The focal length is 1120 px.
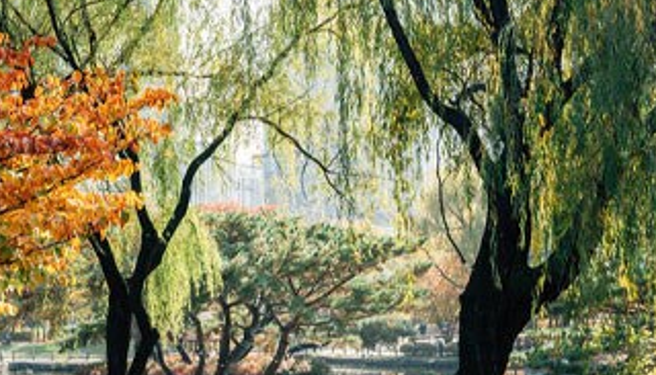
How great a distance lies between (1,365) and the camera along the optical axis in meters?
45.2

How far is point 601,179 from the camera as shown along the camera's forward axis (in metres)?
7.14

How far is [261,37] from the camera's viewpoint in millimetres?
11489

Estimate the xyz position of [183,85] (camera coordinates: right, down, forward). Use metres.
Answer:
(-1.74, -1.23, 13.38)

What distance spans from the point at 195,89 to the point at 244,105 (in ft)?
4.67

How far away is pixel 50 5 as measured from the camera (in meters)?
12.3

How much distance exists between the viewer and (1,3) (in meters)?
12.6

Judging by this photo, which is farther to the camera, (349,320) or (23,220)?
(349,320)

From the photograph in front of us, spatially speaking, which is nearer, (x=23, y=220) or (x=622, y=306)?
(x=23, y=220)

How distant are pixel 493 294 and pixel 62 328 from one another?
2660cm

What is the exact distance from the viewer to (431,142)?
9.27 m

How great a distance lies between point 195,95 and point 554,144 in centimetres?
660

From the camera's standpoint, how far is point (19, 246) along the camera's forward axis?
5.71 metres

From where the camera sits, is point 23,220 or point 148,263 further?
point 148,263

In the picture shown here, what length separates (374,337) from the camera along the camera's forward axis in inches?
1763

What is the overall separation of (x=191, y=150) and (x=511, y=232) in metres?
5.69

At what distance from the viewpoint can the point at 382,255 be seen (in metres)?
28.0

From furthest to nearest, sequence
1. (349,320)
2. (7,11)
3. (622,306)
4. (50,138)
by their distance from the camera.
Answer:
(349,320), (622,306), (7,11), (50,138)

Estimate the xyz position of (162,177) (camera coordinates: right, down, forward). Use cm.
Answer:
(-203, -13, 1369)

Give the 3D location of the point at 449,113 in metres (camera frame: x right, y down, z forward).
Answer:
(0.93, -0.57, 8.66)

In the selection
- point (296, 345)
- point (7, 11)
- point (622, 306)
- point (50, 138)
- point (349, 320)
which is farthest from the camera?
point (296, 345)

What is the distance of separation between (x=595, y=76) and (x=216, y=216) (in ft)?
75.5

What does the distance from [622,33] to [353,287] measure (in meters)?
22.8
